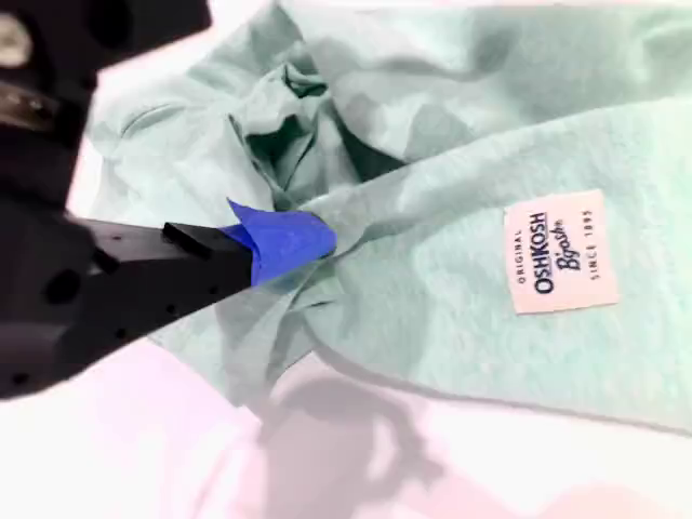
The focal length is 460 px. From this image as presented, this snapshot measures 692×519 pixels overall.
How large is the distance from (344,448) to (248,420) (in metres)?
0.04

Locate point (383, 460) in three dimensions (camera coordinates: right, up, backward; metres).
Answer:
(0.003, -0.063, -0.128)

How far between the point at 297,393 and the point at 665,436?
0.10m

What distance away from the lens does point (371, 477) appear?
5.12 inches

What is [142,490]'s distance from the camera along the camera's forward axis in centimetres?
18.8

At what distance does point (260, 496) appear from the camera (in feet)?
0.50

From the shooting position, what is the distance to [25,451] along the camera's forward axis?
0.25 metres

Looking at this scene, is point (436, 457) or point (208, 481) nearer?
point (436, 457)

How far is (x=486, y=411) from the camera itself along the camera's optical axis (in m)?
0.11

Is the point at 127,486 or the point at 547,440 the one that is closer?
the point at 547,440

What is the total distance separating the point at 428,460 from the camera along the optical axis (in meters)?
0.12

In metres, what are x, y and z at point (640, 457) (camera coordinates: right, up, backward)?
(0.054, -0.046, -0.095)

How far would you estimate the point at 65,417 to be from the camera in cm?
23.1

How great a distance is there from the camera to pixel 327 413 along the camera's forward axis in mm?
141

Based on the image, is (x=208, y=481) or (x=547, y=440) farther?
(x=208, y=481)

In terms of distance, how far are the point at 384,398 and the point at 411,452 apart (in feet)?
0.05
